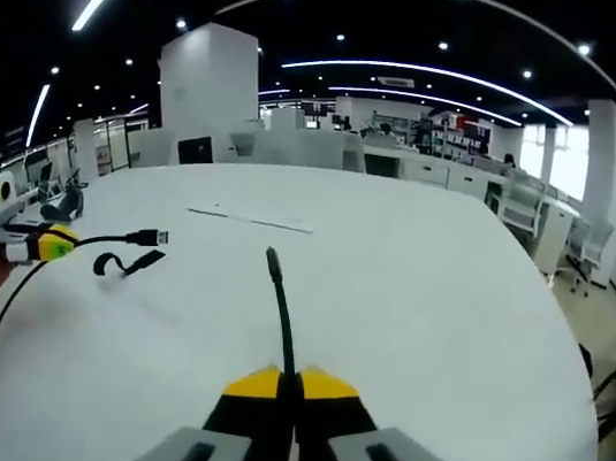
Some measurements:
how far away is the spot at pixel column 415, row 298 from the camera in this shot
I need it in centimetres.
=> 24.3 cm.
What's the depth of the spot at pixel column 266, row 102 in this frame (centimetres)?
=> 554.7 cm.
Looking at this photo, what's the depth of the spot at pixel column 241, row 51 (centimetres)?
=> 256.2 cm.
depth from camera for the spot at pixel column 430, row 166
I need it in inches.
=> 76.4 in.
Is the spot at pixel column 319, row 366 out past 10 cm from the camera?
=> Yes.
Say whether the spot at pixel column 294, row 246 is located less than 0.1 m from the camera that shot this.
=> No.
